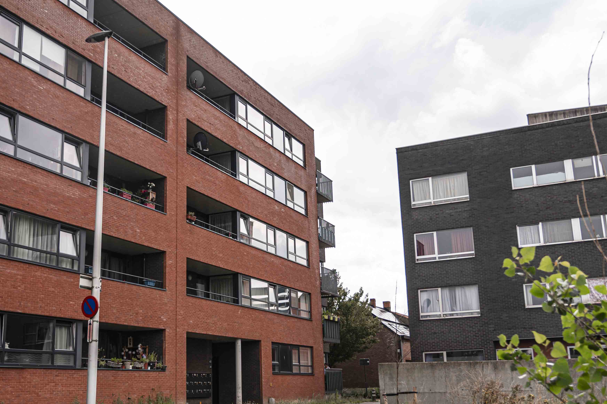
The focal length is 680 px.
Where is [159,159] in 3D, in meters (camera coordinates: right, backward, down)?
(-5.39, -25.21, -1.59)

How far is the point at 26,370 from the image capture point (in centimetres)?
1783

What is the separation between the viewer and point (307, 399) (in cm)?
3353

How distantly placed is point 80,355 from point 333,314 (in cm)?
2638

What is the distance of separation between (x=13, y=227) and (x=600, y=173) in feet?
78.7

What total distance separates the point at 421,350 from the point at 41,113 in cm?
2041

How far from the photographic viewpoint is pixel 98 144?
21.9m

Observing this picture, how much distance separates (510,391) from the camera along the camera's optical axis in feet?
46.7

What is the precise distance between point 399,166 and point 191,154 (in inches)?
465

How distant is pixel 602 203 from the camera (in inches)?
1195

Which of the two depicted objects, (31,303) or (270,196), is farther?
(270,196)

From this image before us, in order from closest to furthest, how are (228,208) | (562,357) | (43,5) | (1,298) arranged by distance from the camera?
(562,357), (1,298), (43,5), (228,208)

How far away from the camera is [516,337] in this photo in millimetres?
3649

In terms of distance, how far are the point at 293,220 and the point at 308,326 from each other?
5.69 metres

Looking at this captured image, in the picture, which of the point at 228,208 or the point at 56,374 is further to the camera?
the point at 228,208

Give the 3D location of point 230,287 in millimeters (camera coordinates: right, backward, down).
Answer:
(-3262, -29952, 3795)

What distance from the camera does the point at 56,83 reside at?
20768 millimetres

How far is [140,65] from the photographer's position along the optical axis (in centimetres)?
2507

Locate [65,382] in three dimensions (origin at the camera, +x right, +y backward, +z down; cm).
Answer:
(-681, -1906, 518)

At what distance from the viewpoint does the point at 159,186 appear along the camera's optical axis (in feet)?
84.1

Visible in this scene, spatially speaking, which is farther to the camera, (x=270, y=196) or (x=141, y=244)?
(x=270, y=196)

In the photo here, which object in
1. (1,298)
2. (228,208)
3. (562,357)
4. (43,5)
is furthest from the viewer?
(228,208)

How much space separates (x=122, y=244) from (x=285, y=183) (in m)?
14.3
